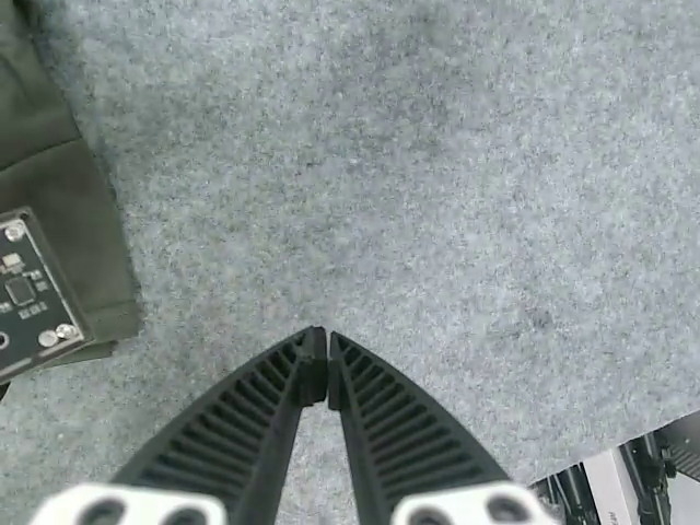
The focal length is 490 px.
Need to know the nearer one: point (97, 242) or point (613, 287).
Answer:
point (97, 242)
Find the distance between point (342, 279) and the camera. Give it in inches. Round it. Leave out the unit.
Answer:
11
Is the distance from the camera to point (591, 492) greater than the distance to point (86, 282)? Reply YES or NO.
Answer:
YES
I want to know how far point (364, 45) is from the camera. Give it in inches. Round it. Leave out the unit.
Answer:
11
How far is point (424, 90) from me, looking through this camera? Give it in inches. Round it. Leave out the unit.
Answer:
11
